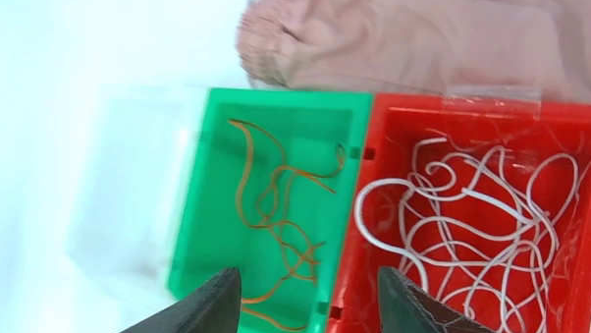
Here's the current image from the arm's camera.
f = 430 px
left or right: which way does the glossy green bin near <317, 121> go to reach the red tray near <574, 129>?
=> Right.
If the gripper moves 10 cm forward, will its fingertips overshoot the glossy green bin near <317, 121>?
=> No.
